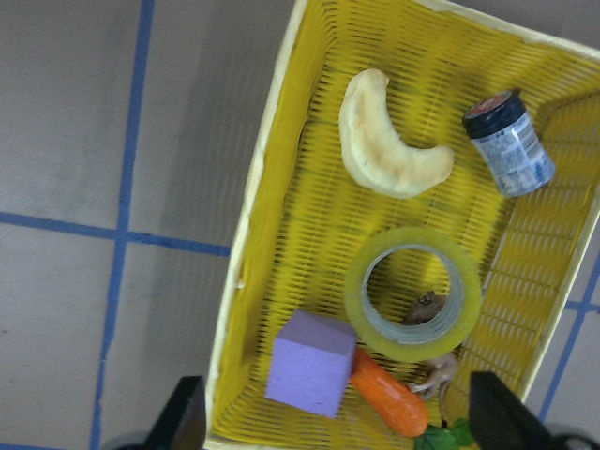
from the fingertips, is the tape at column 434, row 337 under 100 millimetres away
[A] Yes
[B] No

[B]

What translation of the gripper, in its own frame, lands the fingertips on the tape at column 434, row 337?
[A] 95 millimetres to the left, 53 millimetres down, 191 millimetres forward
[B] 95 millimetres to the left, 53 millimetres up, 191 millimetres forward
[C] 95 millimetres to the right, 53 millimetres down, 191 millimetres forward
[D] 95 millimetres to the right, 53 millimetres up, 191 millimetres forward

[C]

